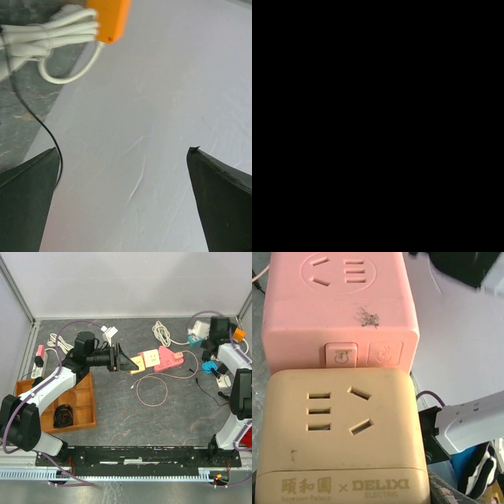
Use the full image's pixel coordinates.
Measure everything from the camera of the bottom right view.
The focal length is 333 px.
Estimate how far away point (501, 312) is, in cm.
66.8
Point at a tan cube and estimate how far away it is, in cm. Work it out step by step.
Pixel: (343, 449)
Endpoints: (259, 460), (423, 455)
Size in pixels = √((423 - 259)² + (460 - 455)²) = 164 px
Real size ≈ 5.3 cm
Depth = focal length · real size / size in pixels = 333 · 5.3 / 164 = 10.8 cm
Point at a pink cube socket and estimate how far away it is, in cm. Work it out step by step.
Pixel: (340, 307)
Endpoints: (263, 308), (414, 308)
Size in pixels = 414 - 263 = 151 px
Real size ≈ 5.7 cm
Depth = focal length · real size / size in pixels = 333 · 5.7 / 151 = 12.6 cm
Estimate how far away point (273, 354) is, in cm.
12.4
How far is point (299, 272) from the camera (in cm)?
13.4
